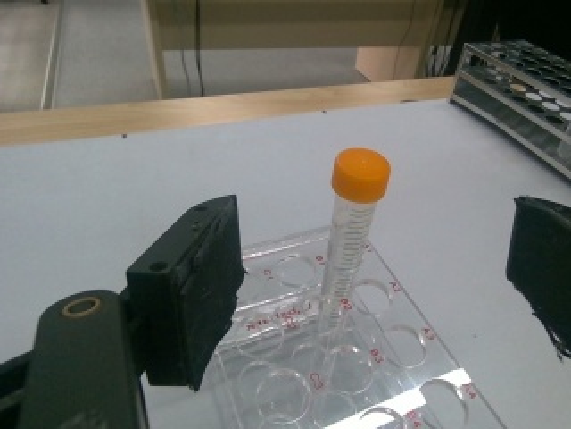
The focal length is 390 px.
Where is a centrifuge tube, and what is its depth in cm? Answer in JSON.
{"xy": [359, 167], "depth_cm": 13.9}
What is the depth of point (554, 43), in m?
1.21
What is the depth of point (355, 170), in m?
0.14
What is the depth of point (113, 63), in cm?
199.4
